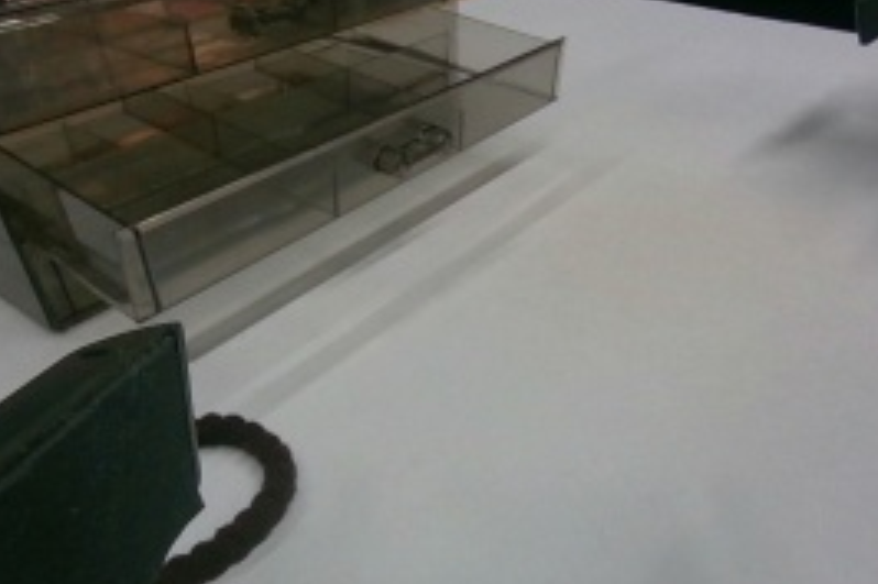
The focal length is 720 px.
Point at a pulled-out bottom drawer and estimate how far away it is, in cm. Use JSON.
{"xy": [160, 186], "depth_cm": 26.6}
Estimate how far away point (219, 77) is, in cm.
27.1
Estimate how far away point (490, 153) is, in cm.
37.9
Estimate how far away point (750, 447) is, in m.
0.22
